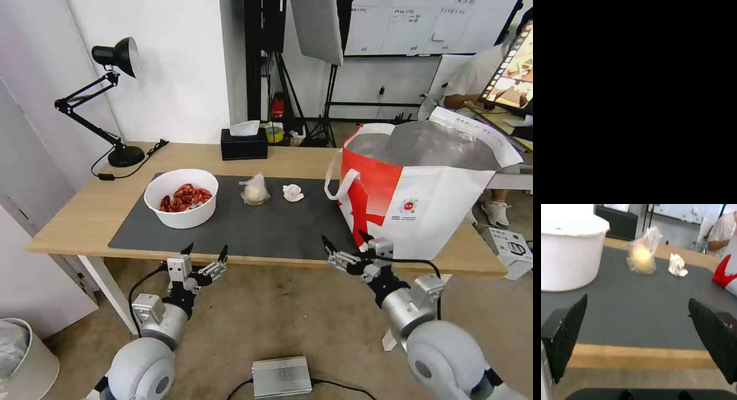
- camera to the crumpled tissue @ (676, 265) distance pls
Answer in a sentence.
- The z-distance from the camera to the crumpled tissue @ (676, 265) is 45.6 cm.
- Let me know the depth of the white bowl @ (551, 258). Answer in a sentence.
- The z-distance from the camera to the white bowl @ (551, 258) is 19.6 cm.
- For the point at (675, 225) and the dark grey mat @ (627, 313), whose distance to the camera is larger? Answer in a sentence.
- Between the dark grey mat @ (627, 313) and the point at (675, 225), the one that lies farther from the camera is the point at (675, 225).
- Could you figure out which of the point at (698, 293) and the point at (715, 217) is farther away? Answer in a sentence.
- Ranking the point at (698, 293) and the point at (715, 217) by depth, the farther comes out as the point at (715, 217).
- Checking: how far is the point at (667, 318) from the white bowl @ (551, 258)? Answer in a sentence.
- Measured in 3D, the distance from the point at (667, 318) to the white bowl @ (551, 258) is 22.3 cm.
